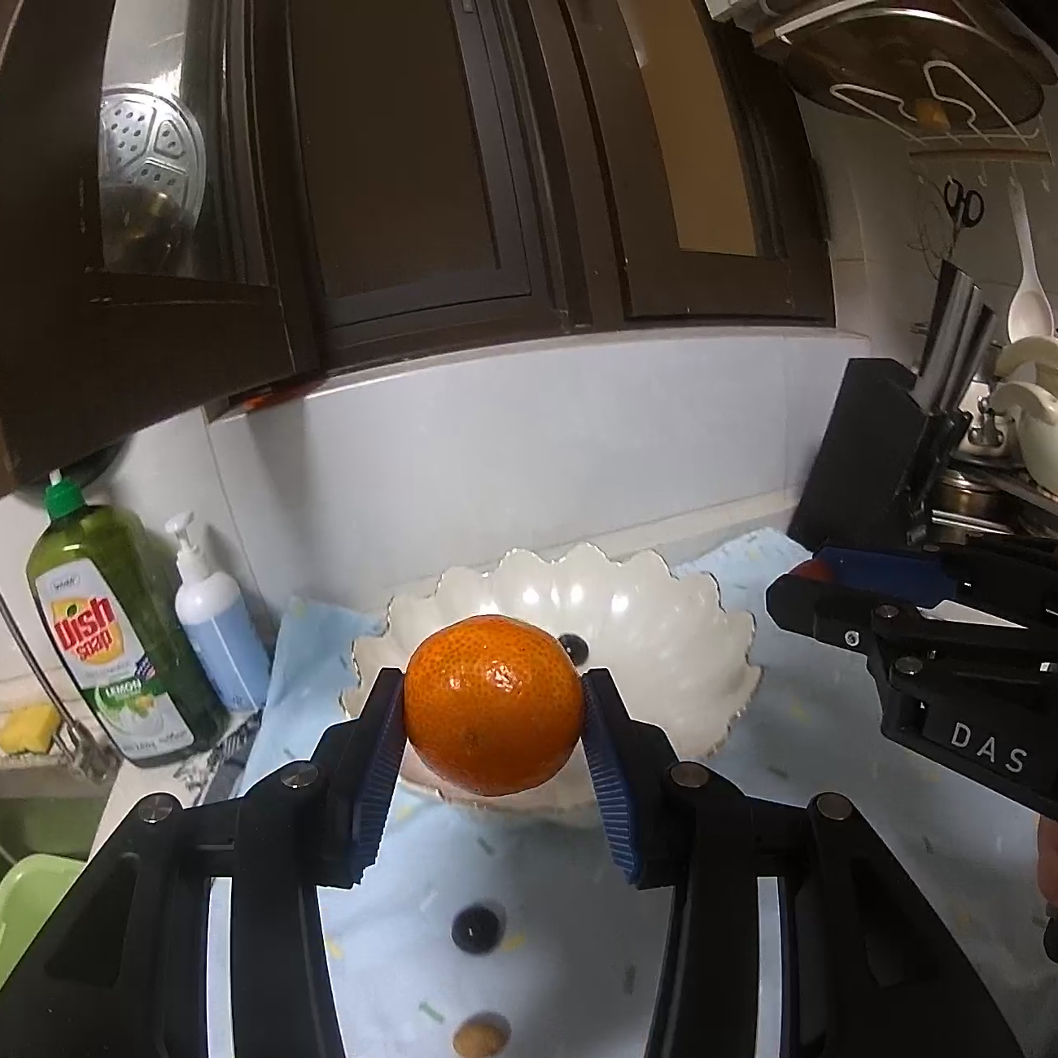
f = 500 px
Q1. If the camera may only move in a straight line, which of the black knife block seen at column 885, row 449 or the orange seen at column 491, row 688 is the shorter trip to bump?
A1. The orange.

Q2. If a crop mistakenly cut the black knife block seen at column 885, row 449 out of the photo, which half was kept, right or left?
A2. Left.

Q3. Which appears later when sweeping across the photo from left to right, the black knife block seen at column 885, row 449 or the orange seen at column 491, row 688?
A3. The black knife block.

